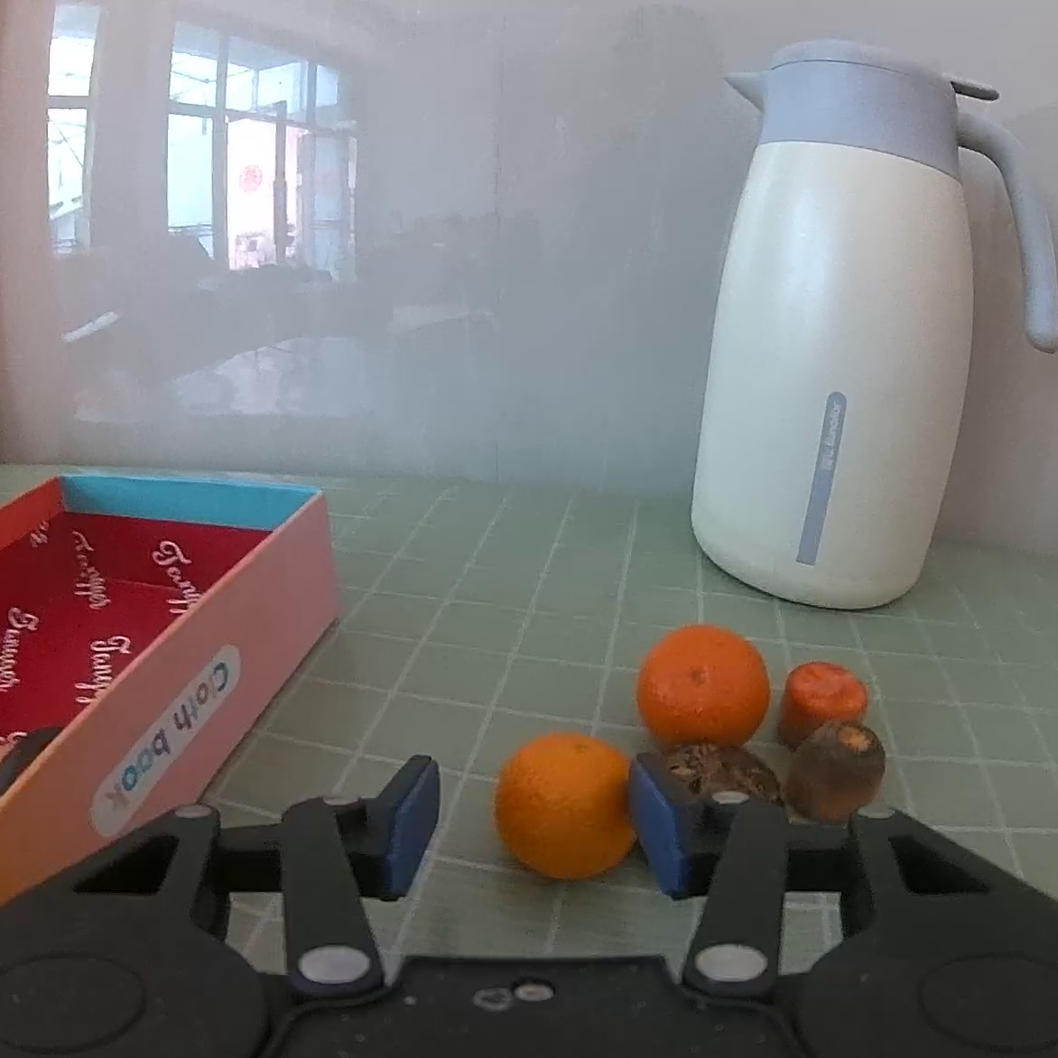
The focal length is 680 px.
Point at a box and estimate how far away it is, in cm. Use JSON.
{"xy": [132, 613], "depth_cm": 27.1}
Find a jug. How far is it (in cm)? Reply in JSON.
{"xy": [844, 307], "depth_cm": 23.1}
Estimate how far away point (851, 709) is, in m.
0.201
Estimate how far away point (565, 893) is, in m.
0.168
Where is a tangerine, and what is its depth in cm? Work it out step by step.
Position in the image: (703, 686)
Edges: (636, 685), (769, 685)
Size in the image = 769 − 636 = 133 px
True size ≈ 4.1 cm
Distance from the camera = focal length × true size ÷ size in the image = 680 × 4.1 ÷ 133 = 21.0 cm
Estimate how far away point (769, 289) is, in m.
0.247
